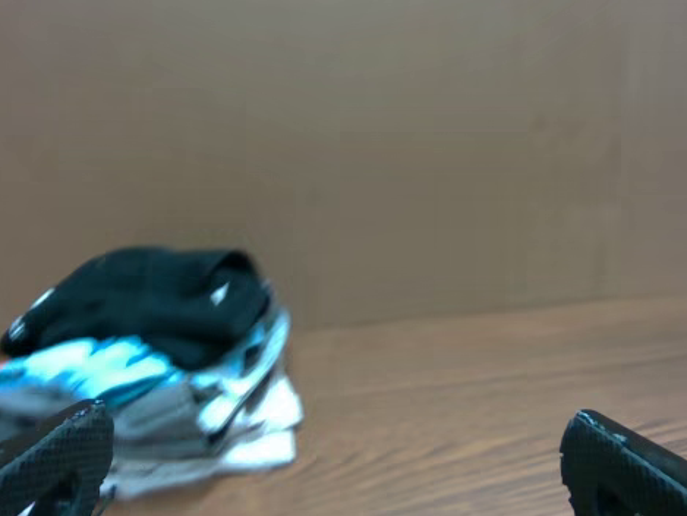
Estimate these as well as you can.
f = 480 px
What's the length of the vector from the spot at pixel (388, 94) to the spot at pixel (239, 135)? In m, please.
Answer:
0.178m
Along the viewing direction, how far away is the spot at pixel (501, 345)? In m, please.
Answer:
0.562m
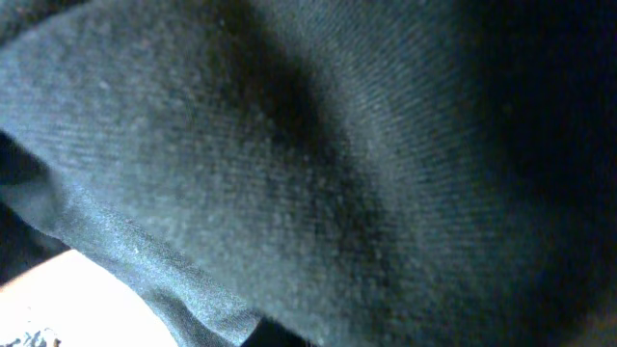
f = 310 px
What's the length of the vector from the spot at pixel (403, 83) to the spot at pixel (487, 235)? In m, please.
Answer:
0.034m
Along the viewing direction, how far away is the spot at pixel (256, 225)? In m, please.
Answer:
0.063m
